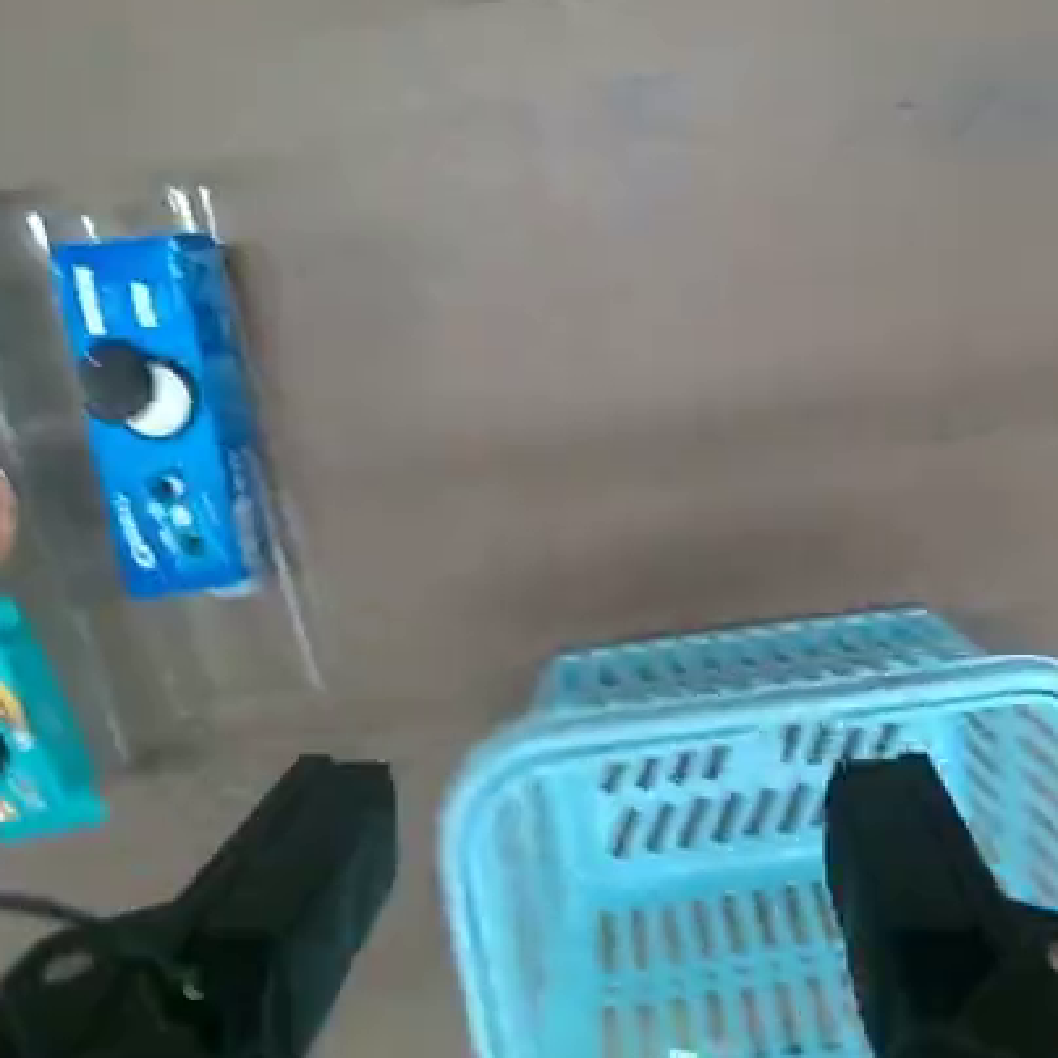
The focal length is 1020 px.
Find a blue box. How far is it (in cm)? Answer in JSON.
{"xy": [147, 299], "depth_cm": 48.0}
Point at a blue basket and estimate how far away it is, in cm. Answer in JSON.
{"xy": [632, 836], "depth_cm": 64.8}
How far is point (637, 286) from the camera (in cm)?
57.9
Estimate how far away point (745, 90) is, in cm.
56.2
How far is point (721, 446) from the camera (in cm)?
60.1
